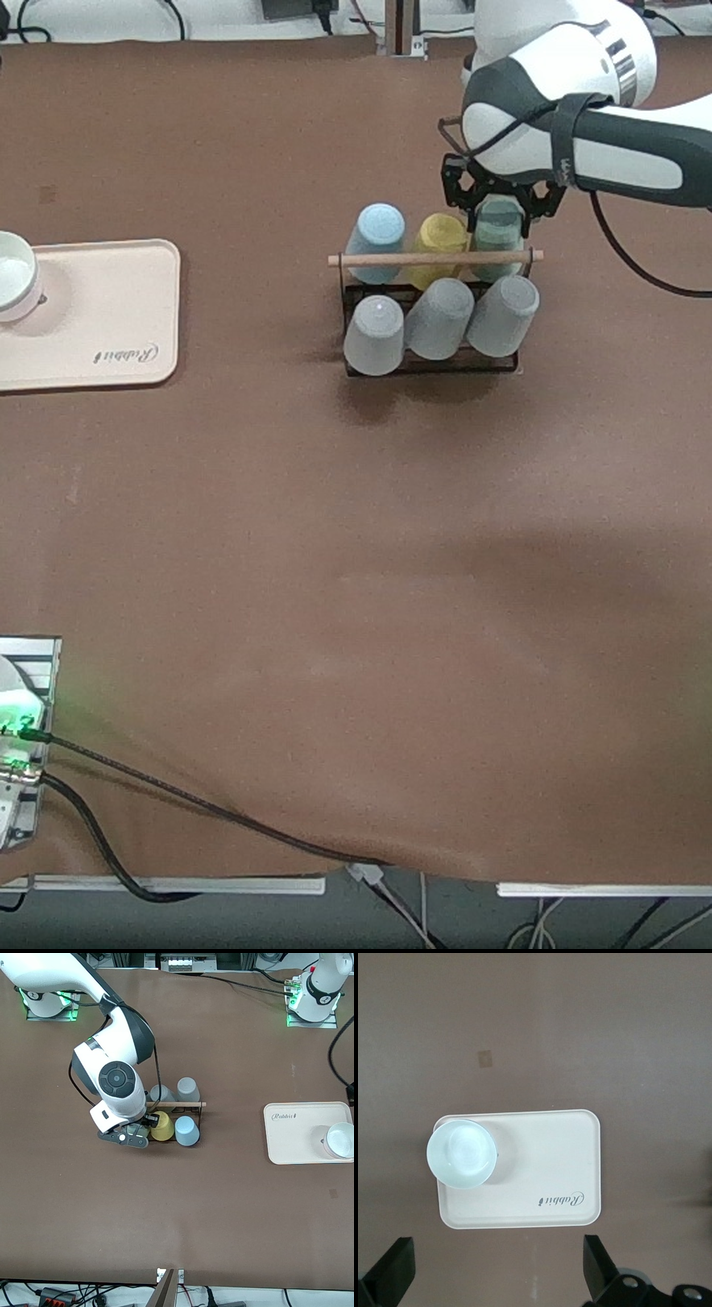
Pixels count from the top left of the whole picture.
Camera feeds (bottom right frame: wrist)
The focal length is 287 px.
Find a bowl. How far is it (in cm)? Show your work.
Pixel: (462, 1153)
Endpoints: (426, 1154), (496, 1154)
Span in pixels = 496 − 426 = 70 px
Real span ≈ 11.8 cm
Depth = focal length × real span ÷ span in pixels = 287 × 11.8 ÷ 70 = 48.4 cm
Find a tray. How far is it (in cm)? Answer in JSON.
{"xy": [553, 1167], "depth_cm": 53.6}
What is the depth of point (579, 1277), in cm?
56.3
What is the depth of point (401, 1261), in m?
0.133
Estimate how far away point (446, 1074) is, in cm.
52.2
